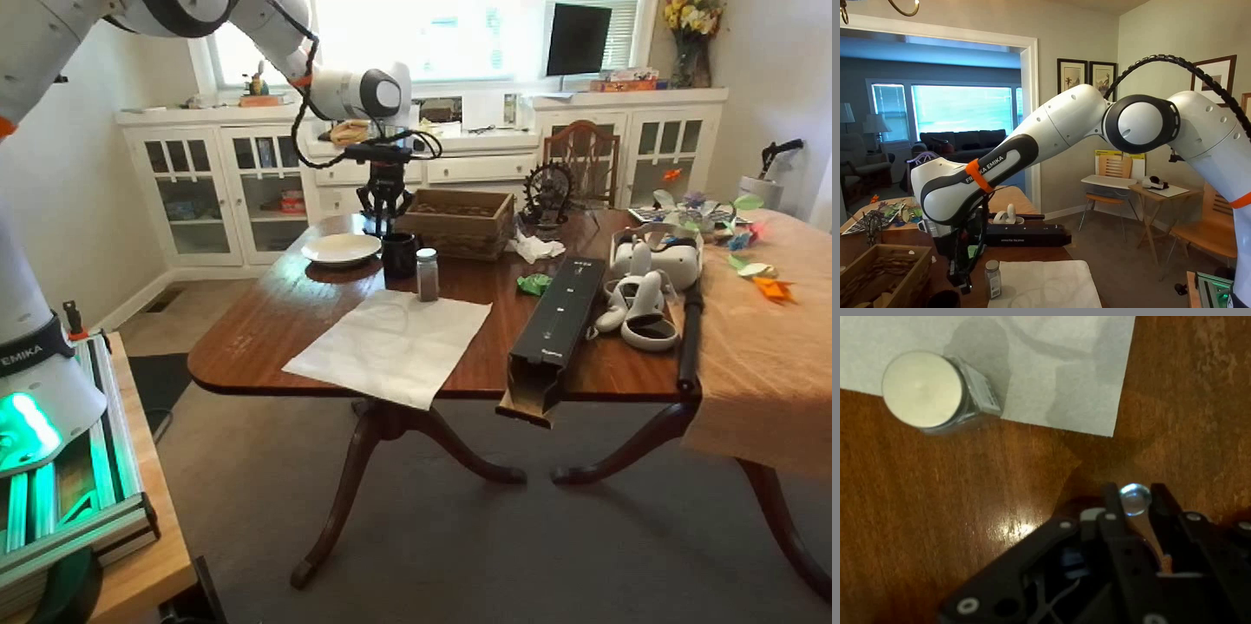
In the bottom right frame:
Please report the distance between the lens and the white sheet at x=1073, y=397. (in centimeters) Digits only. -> 28.3
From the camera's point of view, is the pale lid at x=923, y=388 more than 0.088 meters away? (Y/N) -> Y.
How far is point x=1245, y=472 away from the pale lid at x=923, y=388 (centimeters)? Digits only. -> 28.6
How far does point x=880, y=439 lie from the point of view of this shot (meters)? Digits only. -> 0.294
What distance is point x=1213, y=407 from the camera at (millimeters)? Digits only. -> 282
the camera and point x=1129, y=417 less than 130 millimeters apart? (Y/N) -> N.
